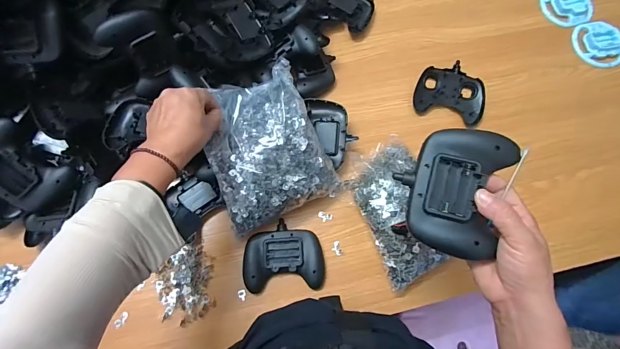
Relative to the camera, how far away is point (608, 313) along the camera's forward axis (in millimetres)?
599

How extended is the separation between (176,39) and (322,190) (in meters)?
0.315

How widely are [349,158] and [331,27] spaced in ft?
0.860

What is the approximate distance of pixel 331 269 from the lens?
0.545 metres

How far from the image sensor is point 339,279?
0.541 metres

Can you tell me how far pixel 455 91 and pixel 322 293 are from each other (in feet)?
1.401

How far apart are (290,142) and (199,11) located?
0.266 meters

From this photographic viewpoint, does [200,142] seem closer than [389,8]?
Yes

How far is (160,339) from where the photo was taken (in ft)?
1.694

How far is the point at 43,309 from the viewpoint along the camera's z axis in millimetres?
264

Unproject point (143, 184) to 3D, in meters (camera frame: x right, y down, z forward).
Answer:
(-0.164, 0.009, 0.335)

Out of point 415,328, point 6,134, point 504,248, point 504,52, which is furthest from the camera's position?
point 415,328

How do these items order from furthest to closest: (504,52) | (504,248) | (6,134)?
(504,52) > (6,134) > (504,248)

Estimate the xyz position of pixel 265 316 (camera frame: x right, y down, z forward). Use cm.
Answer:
(-5.2, 16.7, 39.9)

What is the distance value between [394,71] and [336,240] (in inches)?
13.17

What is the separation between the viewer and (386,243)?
1.693 feet

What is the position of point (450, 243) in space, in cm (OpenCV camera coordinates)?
(13.3, 6.5, 32.2)

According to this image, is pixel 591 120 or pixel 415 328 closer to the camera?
pixel 591 120

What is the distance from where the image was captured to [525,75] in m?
0.588

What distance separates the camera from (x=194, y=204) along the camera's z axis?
555mm

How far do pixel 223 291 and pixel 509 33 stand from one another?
0.662 m

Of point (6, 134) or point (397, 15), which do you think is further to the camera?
point (397, 15)

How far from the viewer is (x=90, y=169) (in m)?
0.504
